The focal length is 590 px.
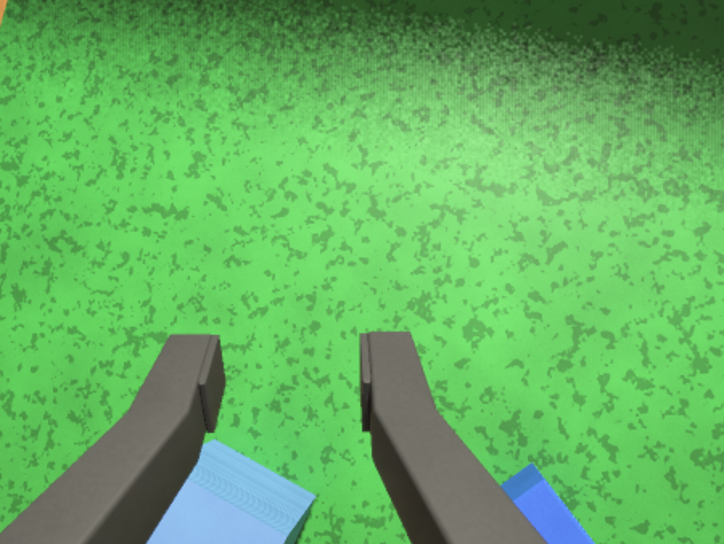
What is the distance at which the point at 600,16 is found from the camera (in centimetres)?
30.9

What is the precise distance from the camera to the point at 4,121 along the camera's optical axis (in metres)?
0.345

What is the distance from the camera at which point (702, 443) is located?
284 millimetres

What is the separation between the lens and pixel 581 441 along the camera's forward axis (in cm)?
29.0

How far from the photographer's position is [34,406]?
0.325 meters

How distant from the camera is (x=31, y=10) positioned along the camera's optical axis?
1.150 feet

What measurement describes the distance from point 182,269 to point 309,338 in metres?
0.081

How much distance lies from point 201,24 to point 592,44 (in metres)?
0.214

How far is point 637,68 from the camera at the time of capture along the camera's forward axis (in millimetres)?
304

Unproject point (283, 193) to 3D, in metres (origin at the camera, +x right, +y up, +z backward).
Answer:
(-0.043, 0.043, -0.320)

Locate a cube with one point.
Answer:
(549, 515)

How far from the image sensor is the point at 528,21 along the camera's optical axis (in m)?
0.313

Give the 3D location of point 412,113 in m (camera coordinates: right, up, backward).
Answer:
(0.026, 0.084, -0.315)
